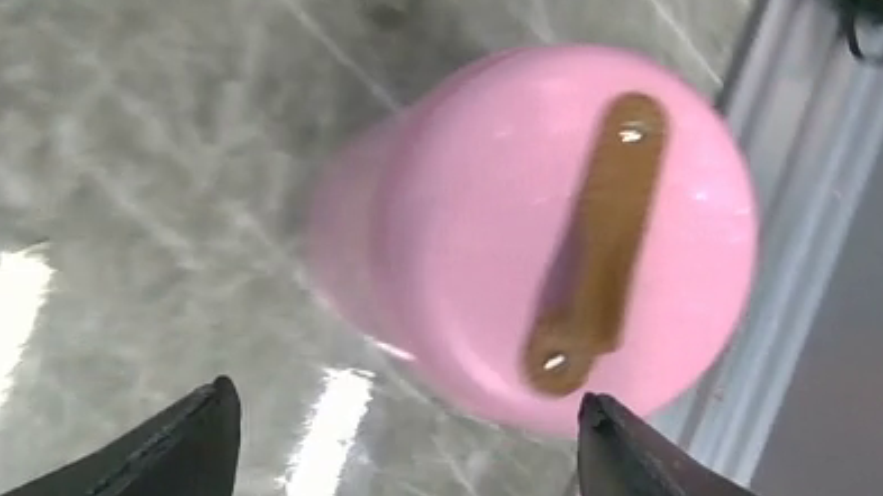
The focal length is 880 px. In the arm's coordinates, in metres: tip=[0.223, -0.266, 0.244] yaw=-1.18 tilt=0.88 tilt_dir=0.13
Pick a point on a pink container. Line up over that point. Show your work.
Pink container: pixel (441, 214)
Where the gripper would land: (271, 321)
Offset right in the picture: about 0.026 m
Offset up in the picture: about 0.037 m
Picture right, in the arm's axes = (cos(yaw), sin(yaw)) = (cos(-1.18), sin(-1.18)) = (0.381, -0.925)
Picture up, in the arm's axes = (-sin(yaw), cos(yaw)) = (0.925, 0.381)
Move = offset right * picture right + offset up * picture up = 0.026 * (0.381, -0.925) + 0.037 * (0.925, 0.381) = (0.044, -0.010) m
Target = tip + move = (0.223, -0.266) + (0.044, -0.010) = (0.267, -0.276) m
Length of the move = sqrt(0.044^2 + (-0.010)^2) = 0.045 m
Already lined up (within 0.02 m)? 0.045 >= 0.02, so no
